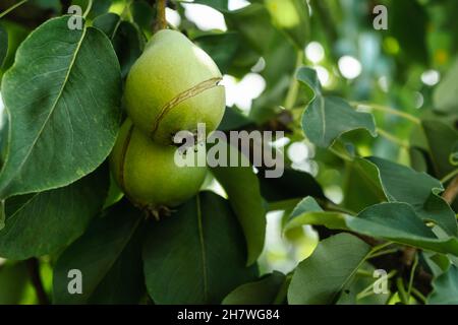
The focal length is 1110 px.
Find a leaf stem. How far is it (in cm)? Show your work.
Location: (389, 111)
Edges: (351, 102), (420, 121)
Apparent size = √((420 − 351)² + (121 − 102)²) = 72 px
True size ≈ 4.8 cm
Distance = focal length × true size / apparent size = 1110 × 4.8 / 72 = 74.0 cm
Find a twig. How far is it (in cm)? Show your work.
Location: (37, 280)
Edges: (31, 258), (44, 304)
Apparent size = √((44 − 31)² + (304 − 258)²) = 48 px
True size ≈ 3.1 cm
Distance = focal length × true size / apparent size = 1110 × 3.1 / 48 = 71.7 cm
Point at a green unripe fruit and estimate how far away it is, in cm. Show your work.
Location: (173, 88)
Edges: (172, 30), (172, 142)
Apparent size = 142 − 30 = 112 px
True size ≈ 5.4 cm
Distance = focal length × true size / apparent size = 1110 × 5.4 / 112 = 53.5 cm
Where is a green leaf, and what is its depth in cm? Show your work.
Location: (244, 201)
Edges: (228, 145), (260, 254)
Apparent size = √((260 − 228)² + (254 − 145)²) = 114 px
True size ≈ 6.4 cm
Distance = focal length × true size / apparent size = 1110 × 6.4 / 114 = 62.3 cm
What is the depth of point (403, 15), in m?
0.93
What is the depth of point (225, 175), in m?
0.63
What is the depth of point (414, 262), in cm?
60.6
